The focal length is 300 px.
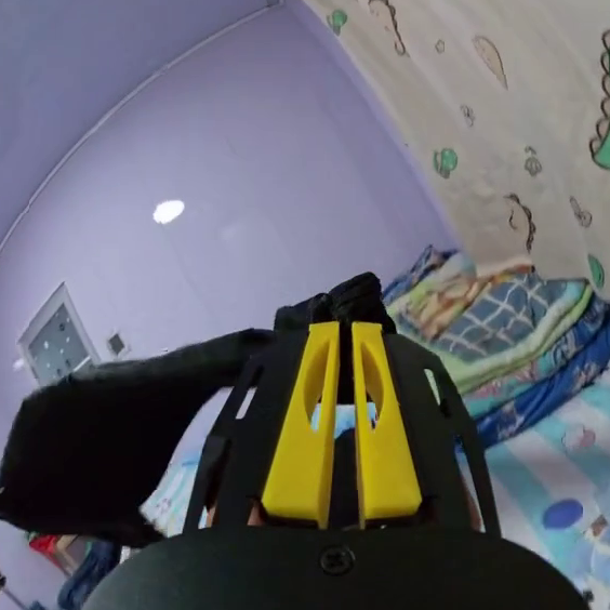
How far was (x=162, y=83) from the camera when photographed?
1692mm

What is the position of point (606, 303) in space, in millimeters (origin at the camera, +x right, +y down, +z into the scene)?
(790, -21, 553)

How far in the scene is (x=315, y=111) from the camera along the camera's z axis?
5.220 feet

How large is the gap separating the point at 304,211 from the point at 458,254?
84.7cm

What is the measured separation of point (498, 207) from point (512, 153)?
0.317 metres

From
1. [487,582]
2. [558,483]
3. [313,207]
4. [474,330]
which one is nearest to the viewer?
[487,582]

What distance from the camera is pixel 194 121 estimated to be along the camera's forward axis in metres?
1.684

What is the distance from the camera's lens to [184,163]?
67.46 inches

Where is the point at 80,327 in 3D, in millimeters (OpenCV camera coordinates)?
(-1681, 133, 1952)

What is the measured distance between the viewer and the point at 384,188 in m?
1.579

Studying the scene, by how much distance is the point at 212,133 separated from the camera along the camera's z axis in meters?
1.676

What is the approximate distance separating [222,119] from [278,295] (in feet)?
3.740

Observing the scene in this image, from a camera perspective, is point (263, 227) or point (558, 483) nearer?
point (558, 483)

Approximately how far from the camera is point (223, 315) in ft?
5.761

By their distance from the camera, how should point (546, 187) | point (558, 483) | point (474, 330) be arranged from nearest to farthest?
1. point (558, 483)
2. point (546, 187)
3. point (474, 330)

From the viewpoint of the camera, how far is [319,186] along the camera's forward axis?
1627 millimetres

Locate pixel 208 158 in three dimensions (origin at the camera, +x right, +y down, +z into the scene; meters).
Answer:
(-0.595, -0.875, 1.692)

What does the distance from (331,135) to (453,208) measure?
92.6 centimetres

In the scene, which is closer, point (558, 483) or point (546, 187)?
point (558, 483)

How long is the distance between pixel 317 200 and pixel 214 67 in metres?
1.198

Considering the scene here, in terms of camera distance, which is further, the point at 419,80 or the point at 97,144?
the point at 97,144

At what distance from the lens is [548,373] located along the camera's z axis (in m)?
0.575

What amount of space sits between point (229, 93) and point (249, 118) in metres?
0.248
